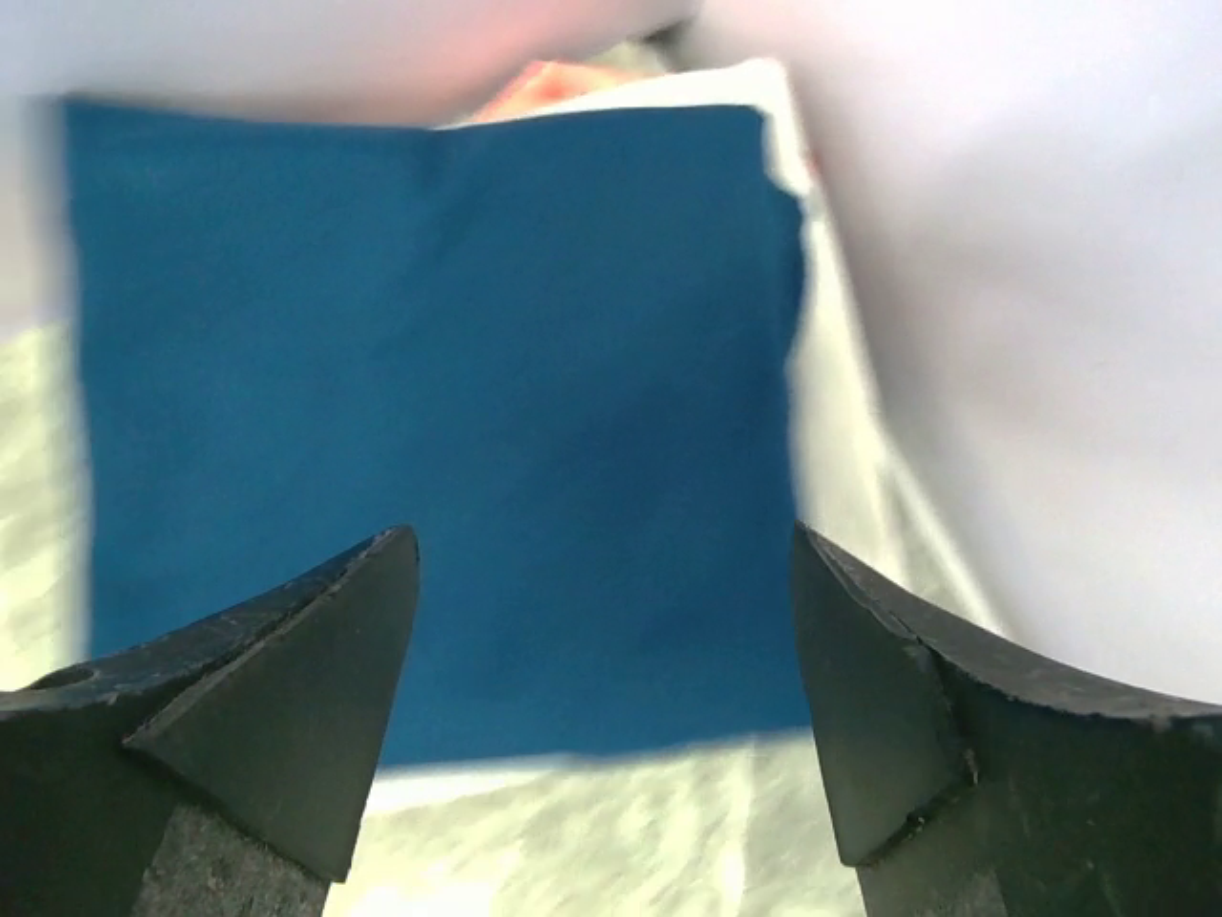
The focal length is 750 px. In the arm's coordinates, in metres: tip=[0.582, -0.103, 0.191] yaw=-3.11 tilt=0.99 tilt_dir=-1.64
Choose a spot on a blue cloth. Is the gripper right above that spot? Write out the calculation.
Blue cloth: pixel (503, 339)
Where the gripper would land: (572, 544)
Gap right in the image ≈ -0.022 m
Gap up in the image ≈ 0.066 m
Image right, in the arm's axes = (cos(yaw), sin(yaw)) = (cos(-3.11), sin(-3.11)) = (-1.000, -0.032)
Image up, in the arm's axes = (-sin(yaw), cos(yaw)) = (0.032, -1.000)
Move = gap right × image right + gap up × image up = -0.022 × (-1.000, -0.032) + 0.066 × (0.032, -1.000) = (0.024, -0.065) m
Target = tip + move = (0.582, -0.103) + (0.024, -0.065) = (0.606, -0.168) m
Length of the move = √(0.024² + (-0.065)²) = 0.069 m
Lined up (within 0.02 m)? 0.069 ≥ 0.02, so no
